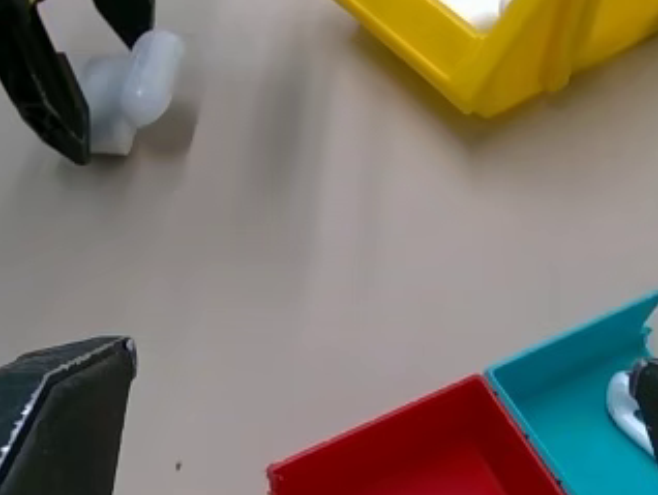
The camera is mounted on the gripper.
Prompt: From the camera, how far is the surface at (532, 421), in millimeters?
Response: 264 mm.

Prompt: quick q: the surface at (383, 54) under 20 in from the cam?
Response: Yes.

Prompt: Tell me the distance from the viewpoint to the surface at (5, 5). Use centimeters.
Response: 27.6 cm.

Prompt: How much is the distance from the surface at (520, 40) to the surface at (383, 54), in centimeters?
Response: 8.5 cm.

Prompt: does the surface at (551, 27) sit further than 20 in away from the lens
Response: No.

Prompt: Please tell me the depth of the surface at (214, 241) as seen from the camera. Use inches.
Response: 12.5 in.

